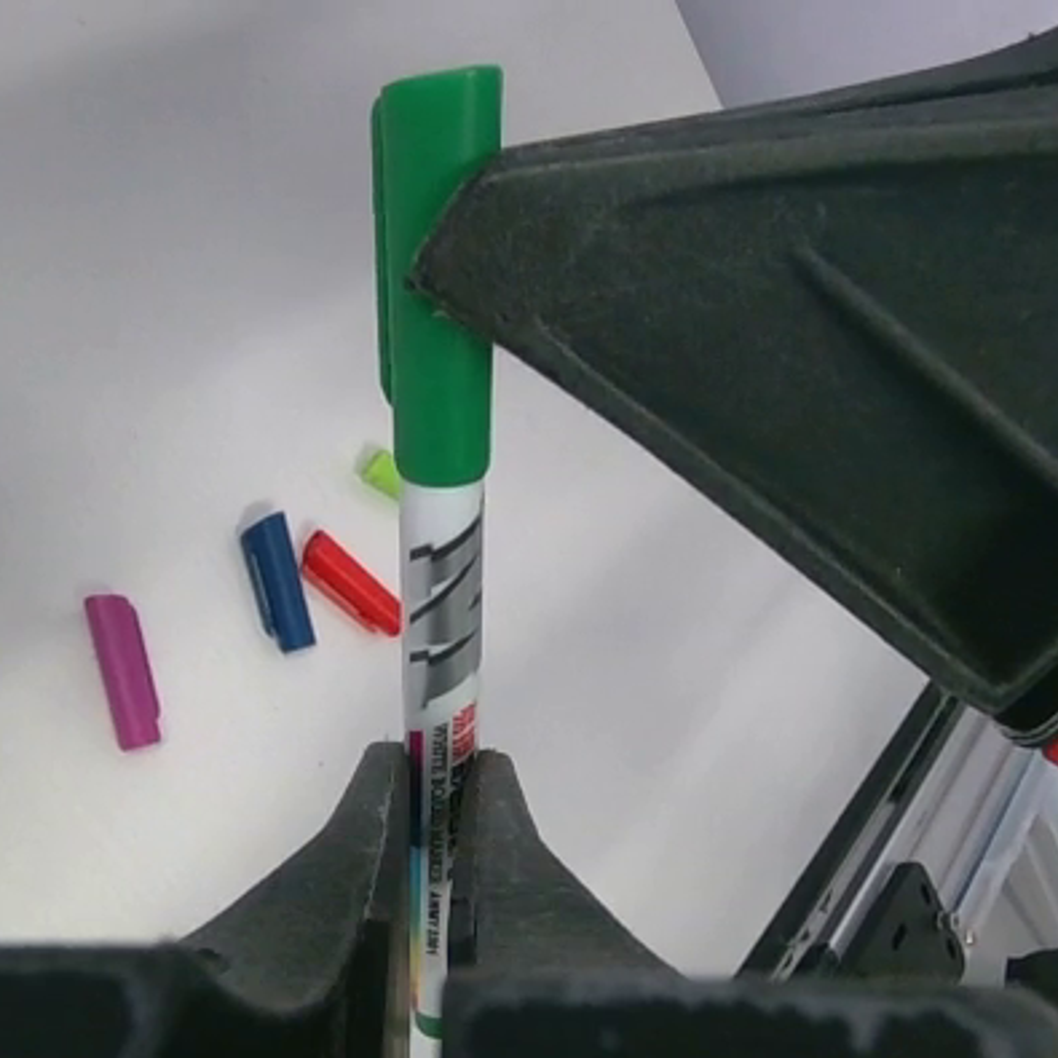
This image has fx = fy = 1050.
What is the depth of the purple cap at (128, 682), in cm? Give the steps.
Physical size ≈ 4.1 cm
Opposite edges: (106, 595), (144, 745)
Size in the image = √((144 − 106)² + (745 − 595)²) = 155 px
Depth = focal length × physical size ÷ size in the image = 1050 × 4.1 ÷ 155 = 27.8 cm
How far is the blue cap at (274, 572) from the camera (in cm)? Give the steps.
Physical size ≈ 3.9 cm
Opposite edges: (261, 521), (294, 648)
Size in the image = √((294 − 261)² + (648 − 521)²) = 131 px
Depth = focal length × physical size ÷ size in the image = 1050 × 3.9 ÷ 131 = 31.3 cm
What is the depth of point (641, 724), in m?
0.418
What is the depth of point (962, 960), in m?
0.524
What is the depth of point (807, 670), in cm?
50.3
